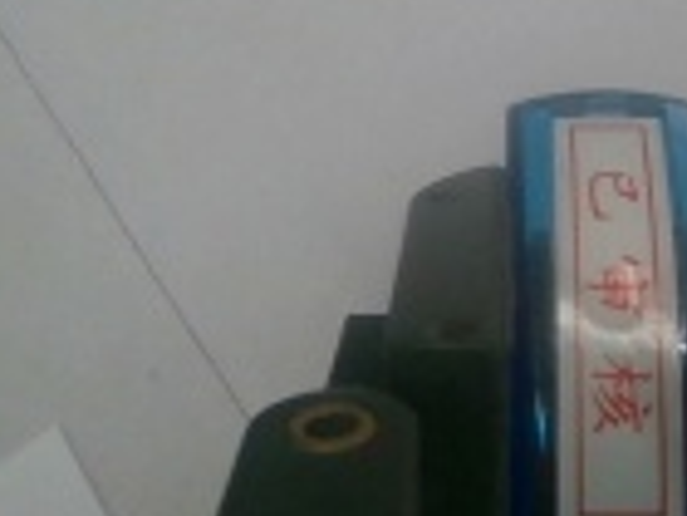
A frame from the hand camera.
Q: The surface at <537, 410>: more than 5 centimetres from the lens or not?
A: Yep.
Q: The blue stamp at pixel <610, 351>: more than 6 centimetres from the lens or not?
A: Yep.
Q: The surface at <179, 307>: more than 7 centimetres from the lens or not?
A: Yep.
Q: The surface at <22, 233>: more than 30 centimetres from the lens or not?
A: Nope.
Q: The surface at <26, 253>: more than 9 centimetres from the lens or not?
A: Yep.
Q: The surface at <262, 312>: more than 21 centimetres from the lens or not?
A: Nope.
